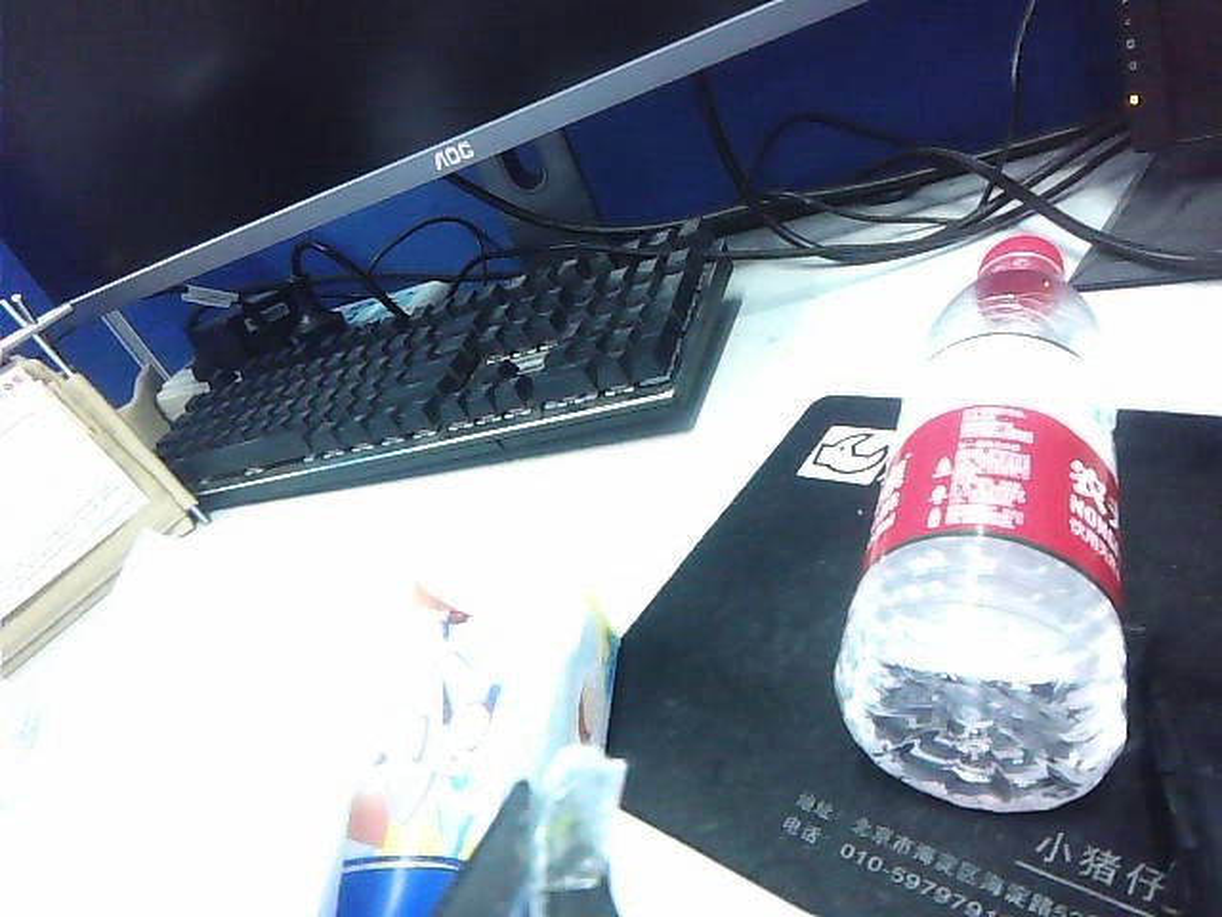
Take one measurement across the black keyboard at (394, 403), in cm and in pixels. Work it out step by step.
Physical span ≈ 37.7 cm
Opposite edges: (169, 464), (733, 313)
Span in the image = sqrt((733 - 169)^2 + (464 - 313)^2) = 584 px
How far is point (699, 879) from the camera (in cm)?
23.4
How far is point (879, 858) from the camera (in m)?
0.218
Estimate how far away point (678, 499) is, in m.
0.373
